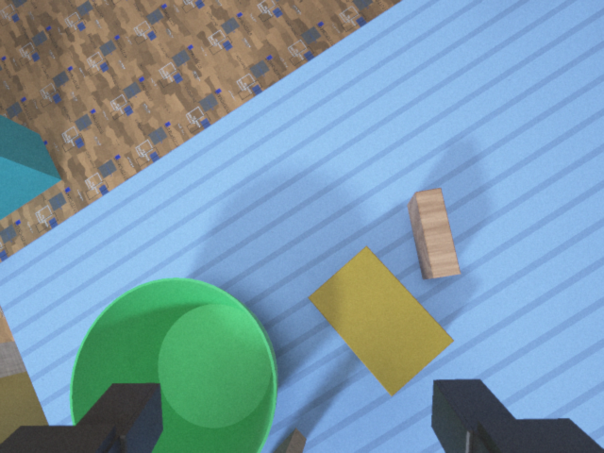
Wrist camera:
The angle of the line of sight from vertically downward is 12 degrees.
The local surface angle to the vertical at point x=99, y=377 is 11 degrees.
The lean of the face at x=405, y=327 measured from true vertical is 90 degrees.
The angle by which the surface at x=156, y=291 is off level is 79 degrees.
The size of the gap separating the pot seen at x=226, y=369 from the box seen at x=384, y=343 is 0.041 meters.
